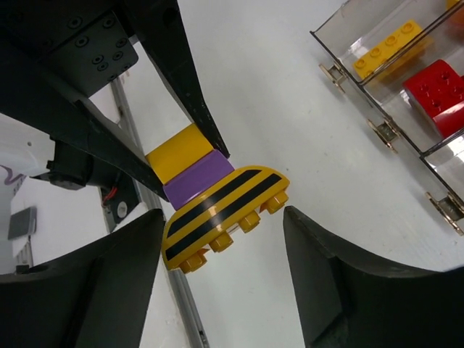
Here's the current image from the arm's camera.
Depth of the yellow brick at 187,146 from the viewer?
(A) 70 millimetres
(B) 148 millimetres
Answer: B
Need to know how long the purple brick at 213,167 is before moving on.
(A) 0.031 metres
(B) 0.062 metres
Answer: A
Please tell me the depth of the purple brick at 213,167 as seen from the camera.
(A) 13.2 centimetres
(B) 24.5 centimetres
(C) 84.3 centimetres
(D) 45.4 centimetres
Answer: A
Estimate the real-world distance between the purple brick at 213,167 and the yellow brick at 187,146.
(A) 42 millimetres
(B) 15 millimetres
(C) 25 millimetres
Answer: C
